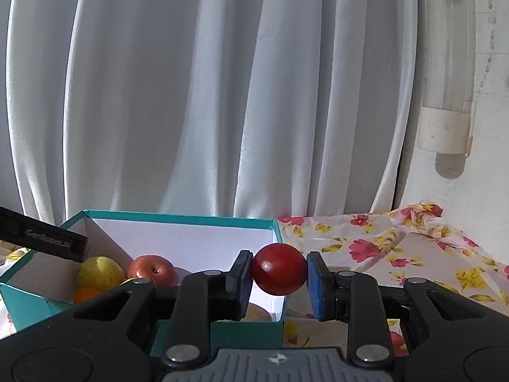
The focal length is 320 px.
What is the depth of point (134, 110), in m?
0.524
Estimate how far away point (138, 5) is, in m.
0.460
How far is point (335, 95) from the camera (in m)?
0.609
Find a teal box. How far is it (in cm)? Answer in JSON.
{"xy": [37, 287], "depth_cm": 28.4}
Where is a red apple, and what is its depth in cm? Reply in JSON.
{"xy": [155, 268], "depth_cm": 38.6}
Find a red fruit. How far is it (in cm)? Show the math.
Location: (279, 268)
Edge pixels: (279, 243), (279, 295)
Size in pixels = 295 - 243 = 52 px
Physical size ≈ 2.2 cm
Distance from the camera = focal length × physical size / size in pixels = 320 × 2.2 / 52 = 13.5 cm
